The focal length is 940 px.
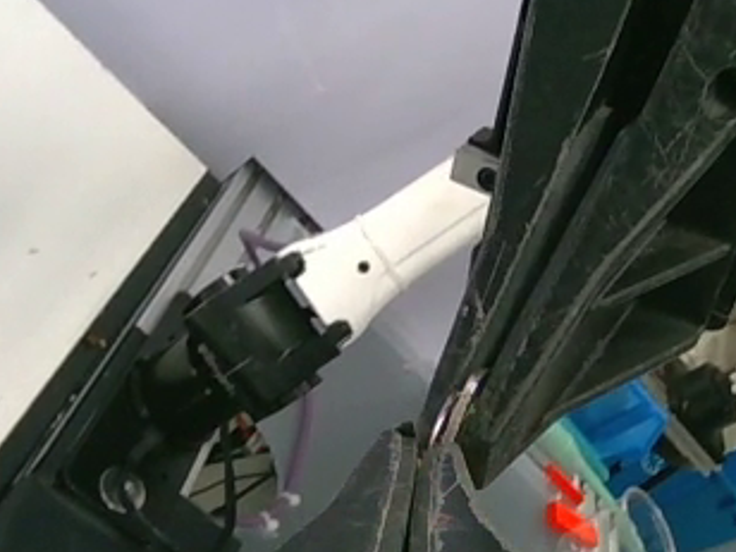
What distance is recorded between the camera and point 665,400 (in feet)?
4.703

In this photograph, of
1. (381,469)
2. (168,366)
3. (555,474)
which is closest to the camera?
(381,469)

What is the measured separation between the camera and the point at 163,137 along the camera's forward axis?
79.5 centimetres

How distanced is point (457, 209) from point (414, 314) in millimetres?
378

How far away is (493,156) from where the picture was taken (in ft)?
0.753

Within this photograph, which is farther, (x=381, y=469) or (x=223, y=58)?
(x=223, y=58)

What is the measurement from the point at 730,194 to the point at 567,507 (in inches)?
32.73

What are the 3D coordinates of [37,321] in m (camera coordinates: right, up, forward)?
(-0.201, -0.029, 0.592)

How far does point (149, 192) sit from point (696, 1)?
626 mm

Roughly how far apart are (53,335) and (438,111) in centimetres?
37.8

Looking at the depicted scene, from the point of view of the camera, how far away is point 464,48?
78.1 cm

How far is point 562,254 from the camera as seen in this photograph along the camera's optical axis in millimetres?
161

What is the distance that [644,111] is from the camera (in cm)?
16.3

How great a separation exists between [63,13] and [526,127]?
740 mm

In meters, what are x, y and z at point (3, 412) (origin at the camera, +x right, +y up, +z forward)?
(-0.202, -0.077, 0.538)

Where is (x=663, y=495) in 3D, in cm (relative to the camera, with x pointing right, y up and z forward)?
(86.2, -64.1, 264.7)

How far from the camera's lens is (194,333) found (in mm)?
556

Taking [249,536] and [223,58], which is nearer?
[249,536]

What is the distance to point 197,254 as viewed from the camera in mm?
745

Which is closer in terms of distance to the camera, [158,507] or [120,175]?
[158,507]

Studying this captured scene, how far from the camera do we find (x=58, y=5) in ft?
2.705

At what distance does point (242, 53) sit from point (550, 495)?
53.7 centimetres

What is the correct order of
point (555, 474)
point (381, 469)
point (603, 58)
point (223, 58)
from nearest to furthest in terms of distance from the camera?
point (381, 469) < point (603, 58) < point (223, 58) < point (555, 474)
